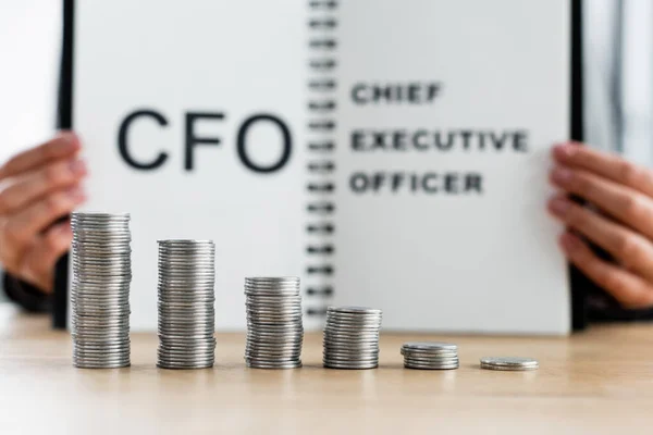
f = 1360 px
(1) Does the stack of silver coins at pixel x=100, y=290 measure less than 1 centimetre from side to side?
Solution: No
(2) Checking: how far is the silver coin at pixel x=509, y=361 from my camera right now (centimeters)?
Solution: 57.7
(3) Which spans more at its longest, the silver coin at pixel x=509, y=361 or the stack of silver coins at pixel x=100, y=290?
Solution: stack of silver coins
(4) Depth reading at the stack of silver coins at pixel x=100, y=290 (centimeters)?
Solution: 56.0
